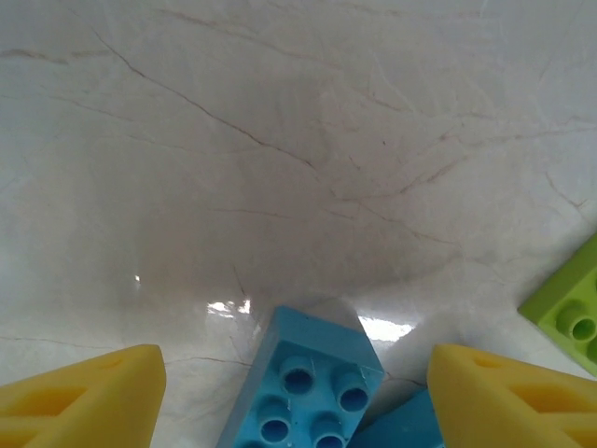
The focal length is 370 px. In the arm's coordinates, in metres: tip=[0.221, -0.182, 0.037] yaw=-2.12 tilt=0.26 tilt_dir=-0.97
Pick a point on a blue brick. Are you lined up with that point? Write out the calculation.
Blue brick: at (315, 373)
Going straight down, the gripper lands at: (294, 356)
Offset right in the image ~ 0.006 m
Offset up in the image ~ -0.006 m
Image right, in the arm's axes = (cos(yaw), sin(yaw)) = (cos(-2.12), sin(-2.12)) = (-0.522, -0.853)
Image up, in the arm's axes = (-sin(yaw), cos(yaw)) = (0.853, -0.522)
Move = offset right * image right + offset up * image up = 0.006 * (-0.522, -0.853) + (-0.006) * (0.853, -0.522) = (-0.008, -0.002) m
Target = tip + move = (0.221, -0.182) + (-0.008, -0.002) = (0.213, -0.184) m
Length of the move = sqrt((-0.008)**2 + (-0.002)**2) = 0.008 m
Lined up (within 0.02 m)? 0.008 < 0.02, so yes
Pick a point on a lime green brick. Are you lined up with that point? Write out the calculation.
Lime green brick: at (562, 308)
Going straight down, the gripper lands at: (294, 356)
Offset right in the image ~ 0.083 m
Offset up in the image ~ 0.005 m
Image right, in the arm's axes = (cos(yaw), sin(yaw)) = (cos(-2.12), sin(-2.12)) = (-0.522, -0.853)
Image up, in the arm's axes = (-sin(yaw), cos(yaw)) = (0.853, -0.522)
Move = offset right * image right + offset up * image up = 0.083 * (-0.522, -0.853) + 0.005 * (0.853, -0.522) = (-0.039, -0.073) m
Target = tip + move = (0.221, -0.182) + (-0.039, -0.073) = (0.182, -0.255) m
Length of the move = sqrt((-0.039)**2 + (-0.073)**2) = 0.083 m
Lined up (within 0.02 m)? 0.083 >= 0.02, so no
